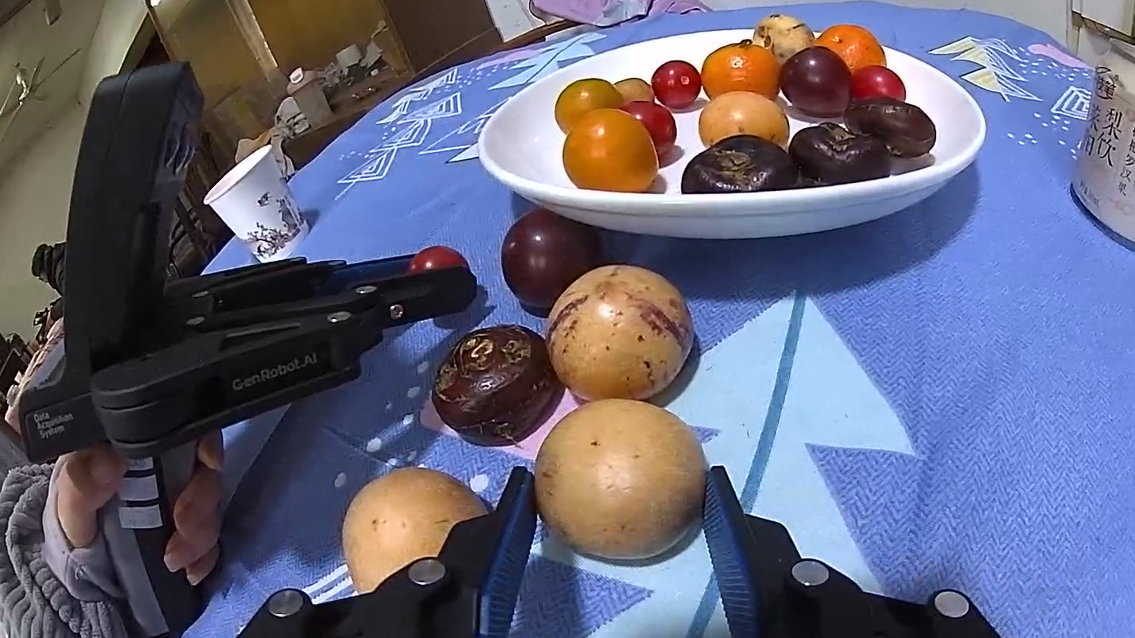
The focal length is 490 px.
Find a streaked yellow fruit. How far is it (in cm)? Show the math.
Location: (621, 332)
Edge pixels: (547, 332), (693, 332)
Apparent size = 693 - 547 = 146 px
Actual size: about 4.3 cm
Depth = focal length * actual size / apparent size = 490 * 4.3 / 146 = 14.4 cm
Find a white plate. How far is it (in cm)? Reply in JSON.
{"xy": [948, 119], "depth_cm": 18.1}
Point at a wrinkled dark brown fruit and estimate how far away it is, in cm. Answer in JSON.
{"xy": [498, 383], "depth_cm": 14.7}
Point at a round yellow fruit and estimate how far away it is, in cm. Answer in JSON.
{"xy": [619, 479], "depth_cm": 10.9}
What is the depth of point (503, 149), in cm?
22.5
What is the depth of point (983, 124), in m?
0.150
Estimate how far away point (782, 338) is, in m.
0.156
